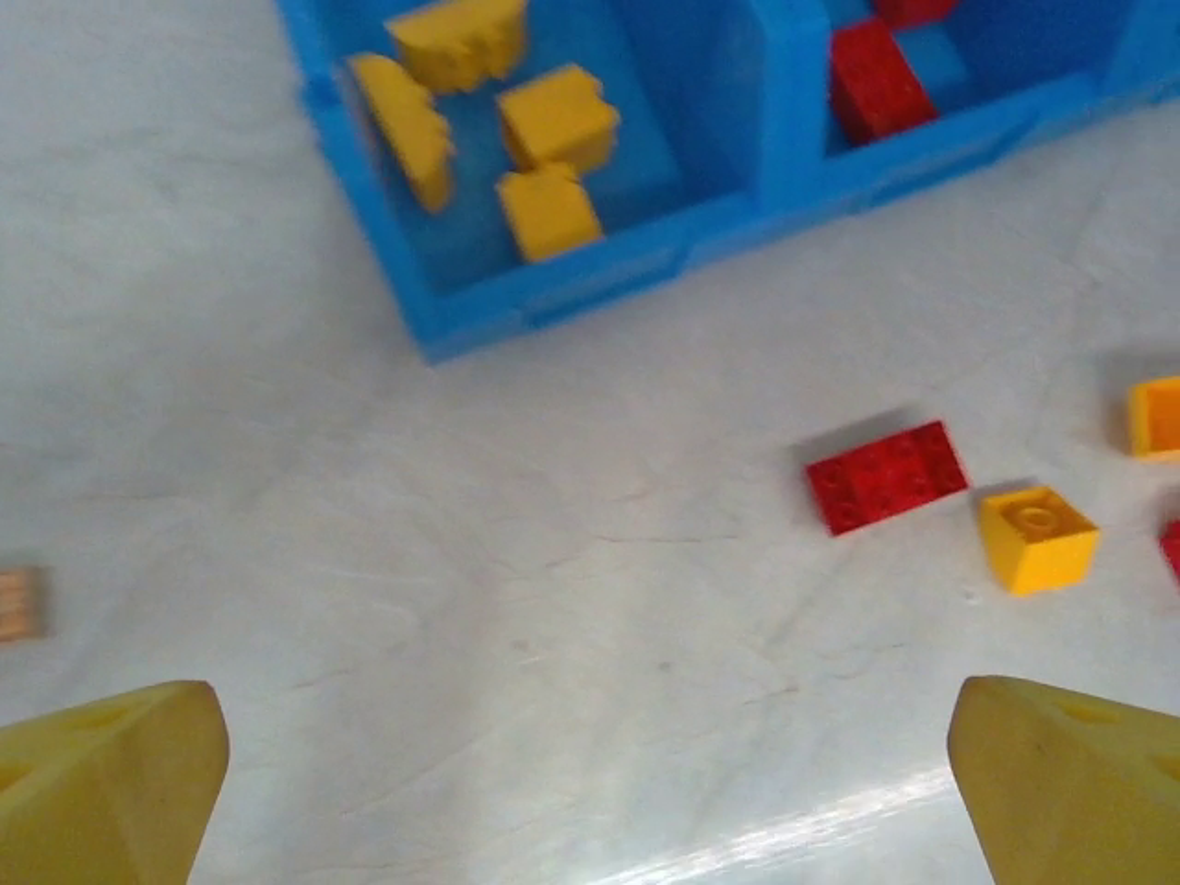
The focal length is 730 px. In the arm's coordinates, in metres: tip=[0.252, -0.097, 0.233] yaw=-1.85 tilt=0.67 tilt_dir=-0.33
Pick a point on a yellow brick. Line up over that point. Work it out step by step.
Yellow brick: pixel (1038, 542)
Where the gripper would land: (560, 639)
Error right in the image ≈ 0.192 m
Error up in the image ≈ 0.036 m
Image right, in the arm's axes = (cos(yaw), sin(yaw)) = (cos(-1.85), sin(-1.85)) = (-0.276, -0.961)
Image up, in the arm's axes = (-sin(yaw), cos(yaw)) = (0.961, -0.276)
Move = error right × image right + error up × image up = 0.192 × (-0.276, -0.961) + 0.036 × (0.961, -0.276) = (-0.018, -0.194) m
Goal = tip + move = (0.252, -0.097) + (-0.018, -0.194) = (0.234, -0.291) m
Length of the move = √((-0.018)² + (-0.194)²) = 0.195 m
Lined up before moving (within 0.02 m)? 0.195 ≥ 0.02, so no
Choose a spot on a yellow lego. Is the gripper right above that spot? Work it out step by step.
Yellow lego: pixel (555, 118)
Where the gripper would land: (560, 639)
Error right in the image ≈ -0.002 m
Error up in the image ≈ 0.214 m
Image right, in the arm's axes = (cos(yaw), sin(yaw)) = (cos(-1.85), sin(-1.85)) = (-0.276, -0.961)
Image up, in the arm's axes = (-sin(yaw), cos(yaw)) = (0.961, -0.276)
Move = error right × image right + error up × image up = -0.002 × (-0.276, -0.961) + 0.214 × (0.961, -0.276) = (0.206, -0.057) m
Goal = tip + move = (0.252, -0.097) + (0.206, -0.057) = (0.458, -0.154) m
Length of the move = √(0.206² + (-0.057)²) = 0.214 m
Lined up (within 0.02 m)? 0.214 ≥ 0.02, so no
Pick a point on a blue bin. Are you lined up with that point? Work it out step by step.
Blue bin: pixel (734, 157)
Where the gripper would land: (560, 639)
Error right in the image ≈ 0.066 m
Error up in the image ≈ 0.182 m
Image right, in the arm's axes = (cos(yaw), sin(yaw)) = (cos(-1.85), sin(-1.85)) = (-0.276, -0.961)
Image up, in the arm's axes = (-sin(yaw), cos(yaw)) = (0.961, -0.276)
Move = error right × image right + error up × image up = 0.066 × (-0.276, -0.961) + 0.182 × (0.961, -0.276) = (0.157, -0.114) m
Goal = tip + move = (0.252, -0.097) + (0.157, -0.114) = (0.409, -0.211) m
Length of the move = √(0.157² + (-0.114)²) = 0.194 m
Lined up (within 0.02 m)? 0.194 ≥ 0.02, so no
